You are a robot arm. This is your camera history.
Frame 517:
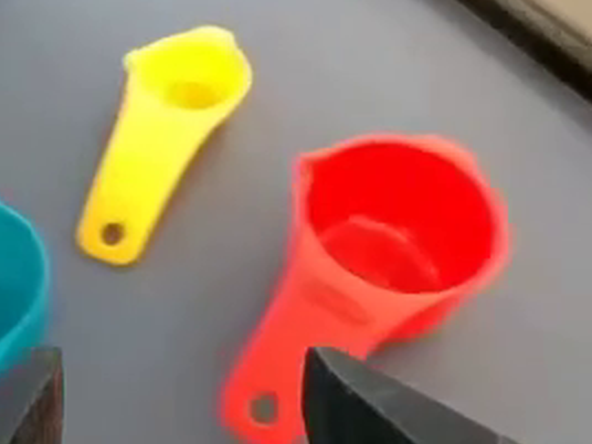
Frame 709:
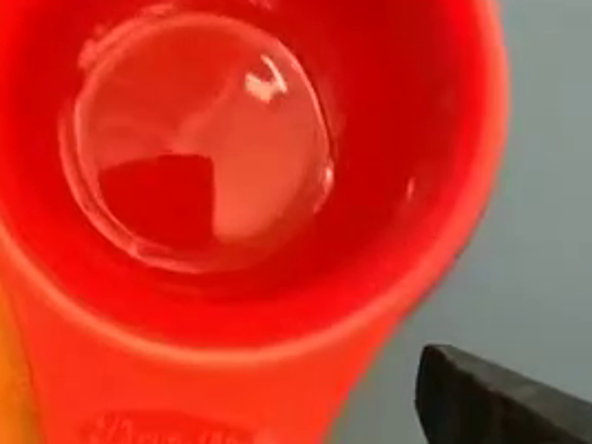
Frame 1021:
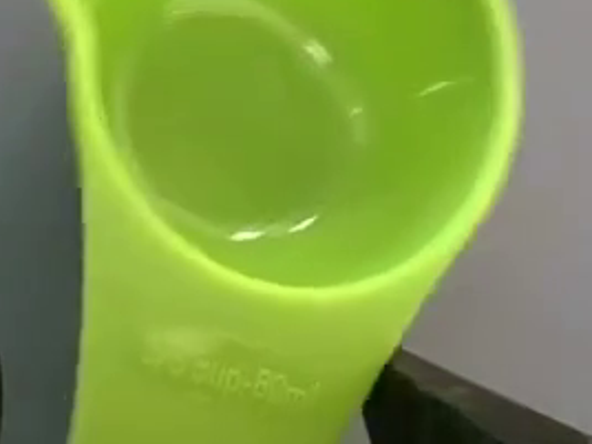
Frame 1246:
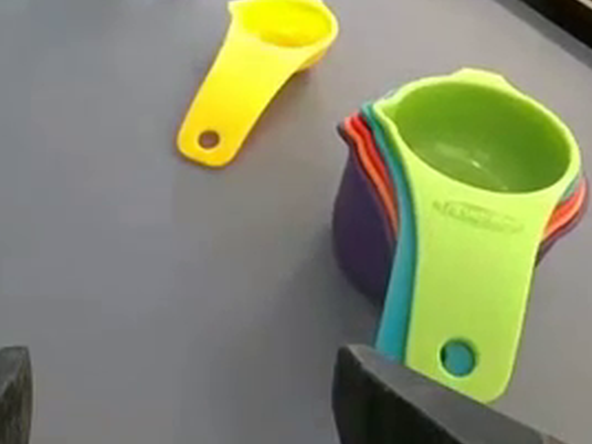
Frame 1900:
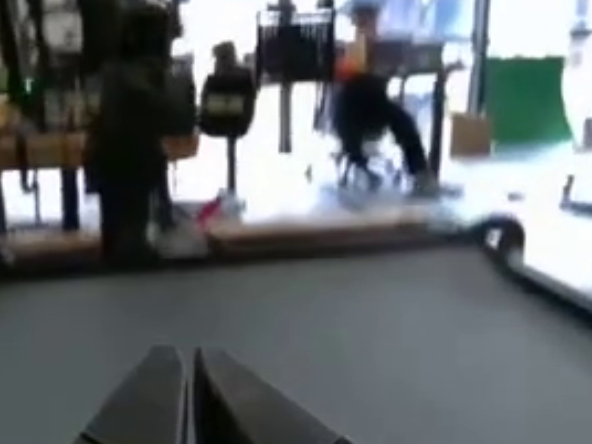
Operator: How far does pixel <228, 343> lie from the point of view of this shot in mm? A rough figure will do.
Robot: 584
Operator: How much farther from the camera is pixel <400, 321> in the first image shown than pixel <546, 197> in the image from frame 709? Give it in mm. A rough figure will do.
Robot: 75
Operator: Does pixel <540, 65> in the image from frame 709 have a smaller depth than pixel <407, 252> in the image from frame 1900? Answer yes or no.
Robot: Yes.
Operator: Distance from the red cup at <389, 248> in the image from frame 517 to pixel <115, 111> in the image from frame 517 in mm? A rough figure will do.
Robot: 155
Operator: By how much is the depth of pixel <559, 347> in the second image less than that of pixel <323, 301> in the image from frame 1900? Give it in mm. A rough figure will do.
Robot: 484
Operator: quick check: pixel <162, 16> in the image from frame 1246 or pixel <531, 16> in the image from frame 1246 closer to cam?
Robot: pixel <162, 16> in the image from frame 1246
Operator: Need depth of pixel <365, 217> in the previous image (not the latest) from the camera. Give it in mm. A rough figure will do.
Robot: 295
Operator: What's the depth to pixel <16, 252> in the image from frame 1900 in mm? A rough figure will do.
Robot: 750
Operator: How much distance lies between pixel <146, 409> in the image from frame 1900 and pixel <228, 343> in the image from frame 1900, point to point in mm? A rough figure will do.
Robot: 512
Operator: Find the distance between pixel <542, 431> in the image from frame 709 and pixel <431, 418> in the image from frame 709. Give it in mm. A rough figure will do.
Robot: 24
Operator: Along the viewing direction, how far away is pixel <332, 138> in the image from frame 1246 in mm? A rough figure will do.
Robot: 385
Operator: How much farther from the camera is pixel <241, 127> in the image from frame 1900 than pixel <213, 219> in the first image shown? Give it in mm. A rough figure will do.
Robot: 293
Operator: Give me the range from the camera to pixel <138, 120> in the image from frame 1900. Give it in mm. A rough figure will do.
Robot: 560
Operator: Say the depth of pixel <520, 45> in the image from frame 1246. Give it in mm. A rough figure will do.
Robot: 478
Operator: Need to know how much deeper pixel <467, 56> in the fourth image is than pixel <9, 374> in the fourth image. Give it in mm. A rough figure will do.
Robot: 373
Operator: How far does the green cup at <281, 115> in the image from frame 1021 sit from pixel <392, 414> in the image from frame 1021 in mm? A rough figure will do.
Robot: 55
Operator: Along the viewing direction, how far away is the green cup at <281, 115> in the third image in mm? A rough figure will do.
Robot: 130
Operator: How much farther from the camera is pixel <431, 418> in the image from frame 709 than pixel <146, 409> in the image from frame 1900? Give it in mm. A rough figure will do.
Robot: 31
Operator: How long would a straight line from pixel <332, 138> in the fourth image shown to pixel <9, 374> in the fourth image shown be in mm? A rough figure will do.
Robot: 310
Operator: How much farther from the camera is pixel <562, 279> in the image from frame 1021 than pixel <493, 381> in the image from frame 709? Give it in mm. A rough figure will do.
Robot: 91
